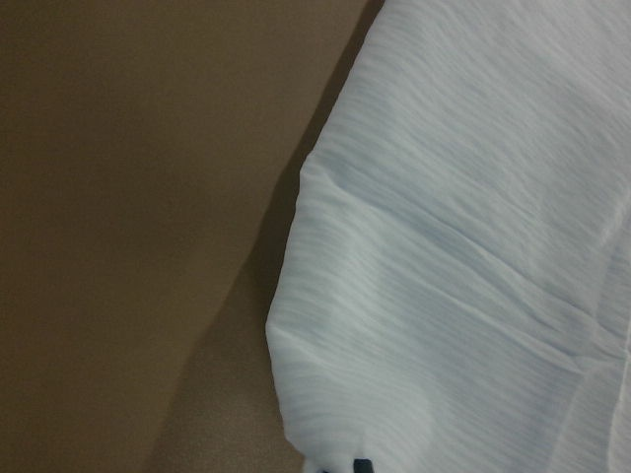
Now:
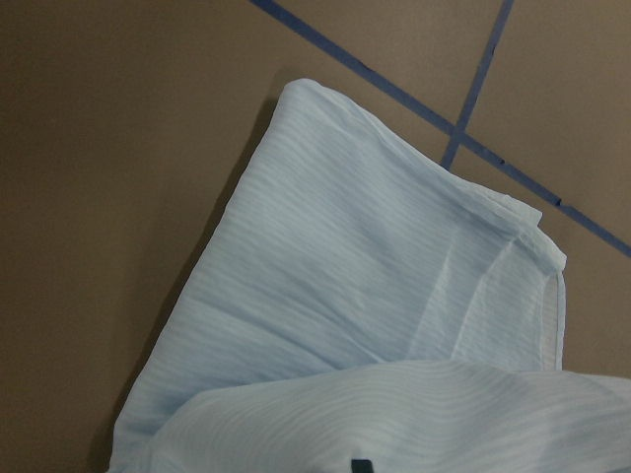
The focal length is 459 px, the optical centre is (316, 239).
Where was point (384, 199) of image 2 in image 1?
out of view
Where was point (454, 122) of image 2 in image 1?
out of view
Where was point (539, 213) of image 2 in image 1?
out of view
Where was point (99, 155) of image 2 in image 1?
out of view
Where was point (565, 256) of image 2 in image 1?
out of view
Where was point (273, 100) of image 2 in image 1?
out of view
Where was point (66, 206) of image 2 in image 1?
out of view
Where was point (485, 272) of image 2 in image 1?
out of view
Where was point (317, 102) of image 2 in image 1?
out of view
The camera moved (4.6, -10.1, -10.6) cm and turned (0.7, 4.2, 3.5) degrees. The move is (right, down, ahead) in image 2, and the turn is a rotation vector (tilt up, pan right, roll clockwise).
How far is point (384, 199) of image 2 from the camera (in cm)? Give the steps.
Same point in image 1: out of view, so can't triangulate
Depth by eye ≈ 34.6 cm
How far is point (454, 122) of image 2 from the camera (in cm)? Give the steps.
Same point in image 1: out of view, so can't triangulate
Depth by eye ≈ 36.9 cm
